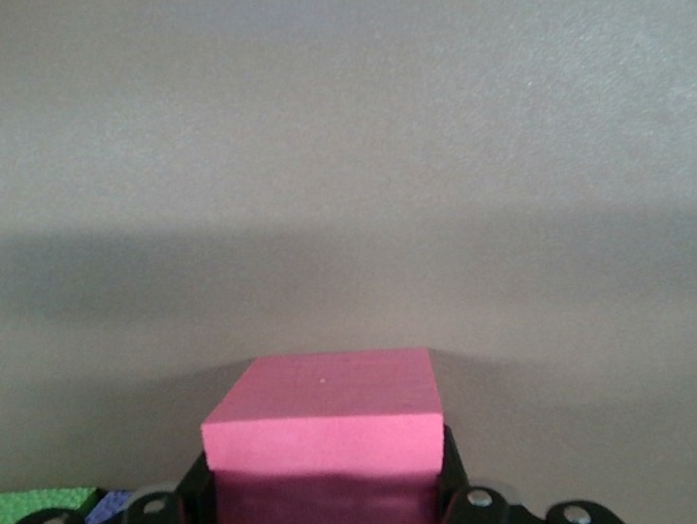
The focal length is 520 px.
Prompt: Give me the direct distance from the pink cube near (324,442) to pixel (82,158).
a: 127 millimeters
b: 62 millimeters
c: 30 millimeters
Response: a: 127 millimeters

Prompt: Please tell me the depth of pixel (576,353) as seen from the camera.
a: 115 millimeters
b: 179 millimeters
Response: b: 179 millimeters

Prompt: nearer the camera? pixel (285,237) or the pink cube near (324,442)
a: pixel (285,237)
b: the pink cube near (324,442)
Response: b: the pink cube near (324,442)

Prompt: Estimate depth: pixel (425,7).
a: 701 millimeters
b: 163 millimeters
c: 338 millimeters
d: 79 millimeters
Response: b: 163 millimeters

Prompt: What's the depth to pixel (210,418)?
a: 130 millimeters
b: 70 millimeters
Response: a: 130 millimeters

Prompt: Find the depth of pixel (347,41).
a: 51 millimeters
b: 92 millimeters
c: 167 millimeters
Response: c: 167 millimeters

